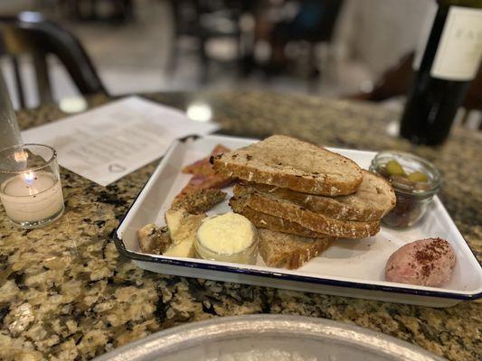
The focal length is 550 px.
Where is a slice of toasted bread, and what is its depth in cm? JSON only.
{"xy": [339, 206], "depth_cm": 43.9}
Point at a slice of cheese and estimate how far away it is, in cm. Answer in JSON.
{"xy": [182, 232], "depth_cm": 44.0}
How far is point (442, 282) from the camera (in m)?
0.415
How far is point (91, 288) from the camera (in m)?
0.406
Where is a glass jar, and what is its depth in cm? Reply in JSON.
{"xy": [406, 188], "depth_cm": 48.3}
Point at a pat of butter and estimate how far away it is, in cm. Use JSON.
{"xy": [226, 234], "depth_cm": 42.1}
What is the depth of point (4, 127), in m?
0.498
